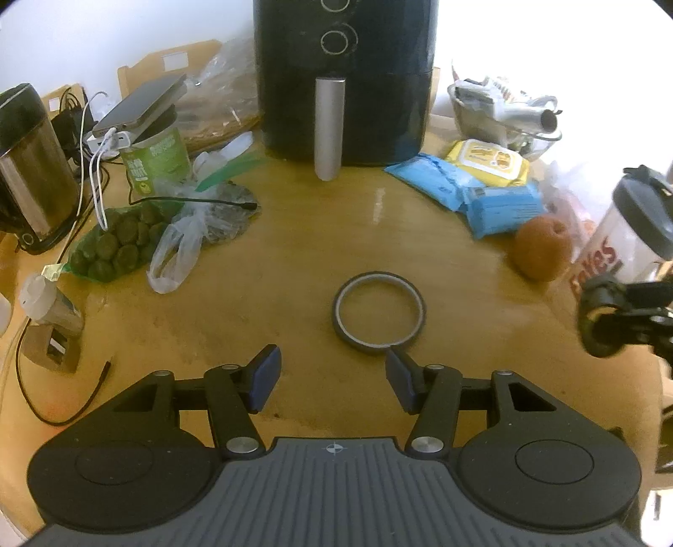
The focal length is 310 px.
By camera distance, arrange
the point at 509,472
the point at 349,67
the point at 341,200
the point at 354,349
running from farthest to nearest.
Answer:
the point at 341,200 → the point at 349,67 → the point at 354,349 → the point at 509,472

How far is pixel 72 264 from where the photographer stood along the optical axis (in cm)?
28.6

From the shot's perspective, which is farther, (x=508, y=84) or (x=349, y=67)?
(x=508, y=84)

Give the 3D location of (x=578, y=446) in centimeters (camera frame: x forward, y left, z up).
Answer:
(4.7, -5.6, -3.8)

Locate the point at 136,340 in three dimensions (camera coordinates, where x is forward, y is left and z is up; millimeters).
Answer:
(268, 200, -60)

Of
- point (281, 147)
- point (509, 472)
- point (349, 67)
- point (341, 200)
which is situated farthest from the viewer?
point (281, 147)

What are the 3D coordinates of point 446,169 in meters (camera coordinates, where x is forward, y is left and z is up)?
(0.404, -0.161, 0.158)

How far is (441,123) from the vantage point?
1.806ft

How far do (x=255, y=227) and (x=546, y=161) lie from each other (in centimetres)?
47.1

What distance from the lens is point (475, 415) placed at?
23.1 cm

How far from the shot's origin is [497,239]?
0.358 meters

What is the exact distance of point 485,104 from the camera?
36.4 cm

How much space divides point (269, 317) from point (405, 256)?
159 millimetres

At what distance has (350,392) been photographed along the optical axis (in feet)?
0.818

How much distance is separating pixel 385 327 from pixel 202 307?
0.591ft

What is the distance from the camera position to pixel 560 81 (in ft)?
1.421

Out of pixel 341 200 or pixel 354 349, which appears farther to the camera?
pixel 341 200

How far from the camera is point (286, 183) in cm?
41.2

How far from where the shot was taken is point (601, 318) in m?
0.130

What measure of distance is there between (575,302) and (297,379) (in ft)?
0.970

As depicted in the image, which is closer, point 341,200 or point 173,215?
point 173,215

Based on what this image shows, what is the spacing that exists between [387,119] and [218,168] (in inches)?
9.45

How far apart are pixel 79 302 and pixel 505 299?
501mm
